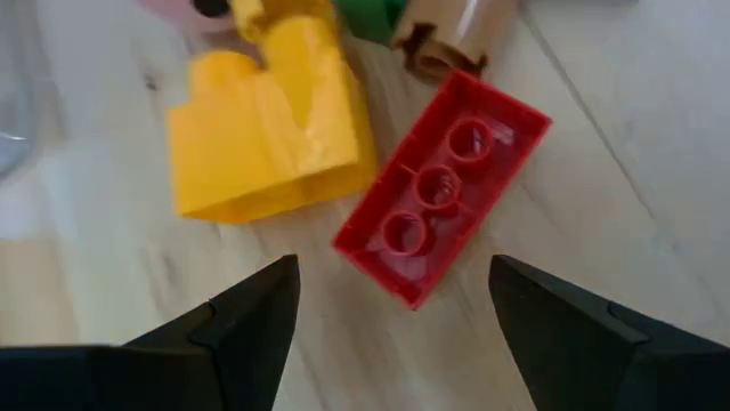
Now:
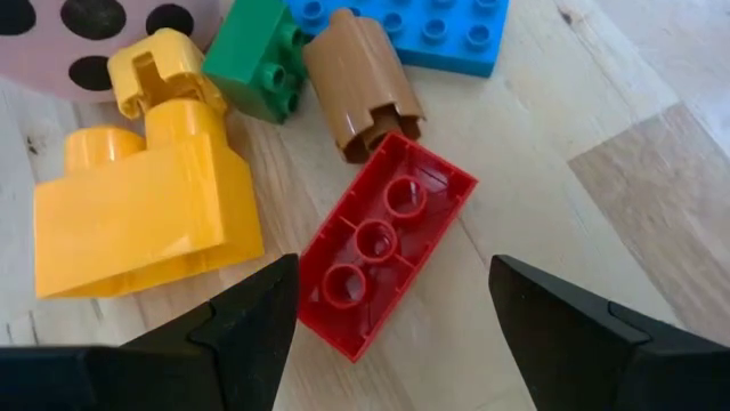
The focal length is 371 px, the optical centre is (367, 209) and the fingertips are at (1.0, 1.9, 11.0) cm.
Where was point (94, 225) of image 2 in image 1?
[221, 146]
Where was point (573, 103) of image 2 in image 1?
out of view
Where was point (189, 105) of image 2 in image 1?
[306, 20]
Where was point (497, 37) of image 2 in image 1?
out of view
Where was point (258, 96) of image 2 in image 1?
[378, 5]
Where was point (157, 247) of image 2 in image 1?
[281, 167]
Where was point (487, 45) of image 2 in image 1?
out of view
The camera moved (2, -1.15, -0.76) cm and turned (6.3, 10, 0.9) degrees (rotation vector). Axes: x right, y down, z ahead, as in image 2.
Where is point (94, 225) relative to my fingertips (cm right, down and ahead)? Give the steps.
Match in image 1: (221, 146)
Lens distortion: too large to triangulate
Depth by eye ≈ 11.4 cm
Right of the camera = (x - centre x) × depth / focal length = (94 - 367) × 11.4 / 371 = -8.4 cm
Down from the camera = (y - centre y) × depth / focal length = (225 - 209) × 11.4 / 371 = 0.5 cm
From the fingertips = (right, down, depth) - fingertips = (-8.4, 0.5, 11.4) - (1.0, 1.9, 11.0) = (-9.4, -1.4, 0.4) cm
Between the fingers? no
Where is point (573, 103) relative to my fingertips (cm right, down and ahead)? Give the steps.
Match in image 1: out of view, so can't triangulate
Depth by eye ≈ 13.6 cm
Right of the camera = (x - centre x) × depth / focal length = (573 - 367) × 13.6 / 371 = 7.6 cm
Down from the camera = (y - centre y) × depth / focal length = (103 - 209) × 13.6 / 371 = -3.9 cm
From the fingertips = (right, down, depth) - fingertips = (7.6, -3.9, 13.6) - (1.0, 1.9, 11.0) = (6.6, -5.8, 2.6) cm
Between the fingers? no
